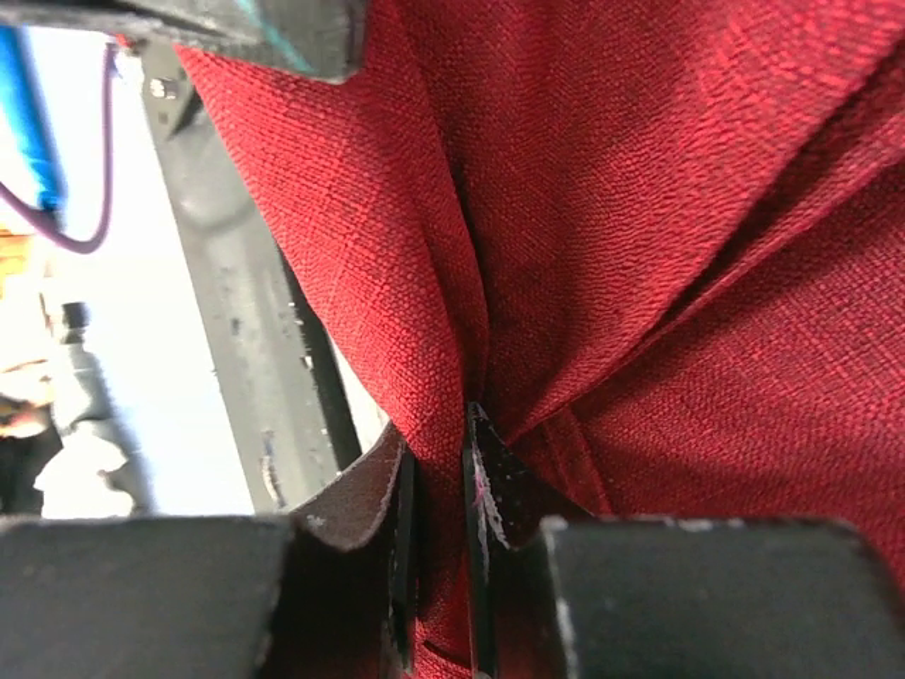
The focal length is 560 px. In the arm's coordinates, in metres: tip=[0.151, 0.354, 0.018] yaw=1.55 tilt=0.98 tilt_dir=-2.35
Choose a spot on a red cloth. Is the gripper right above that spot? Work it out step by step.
Red cloth: at (608, 222)
Going straight down, the gripper lands at: (458, 412)
Error right in the image: about 0.045 m
Error up in the image: about 0.053 m
Image right, in the arm's axes = (cos(yaw), sin(yaw)) = (cos(1.55), sin(1.55)) = (0.021, 1.000)
Image up, in the arm's axes = (-sin(yaw), cos(yaw)) = (-1.000, 0.021)
Move = error right * image right + error up * image up = 0.045 * (0.021, 1.000) + 0.053 * (-1.000, 0.021) = (-0.052, 0.046) m
Target = tip + move = (0.151, 0.354) + (-0.052, 0.046) = (0.099, 0.400) m
Length of the move = sqrt((-0.052)^2 + 0.046^2) = 0.069 m
Lined up (within 0.02 m)? 0.069 >= 0.02, so no
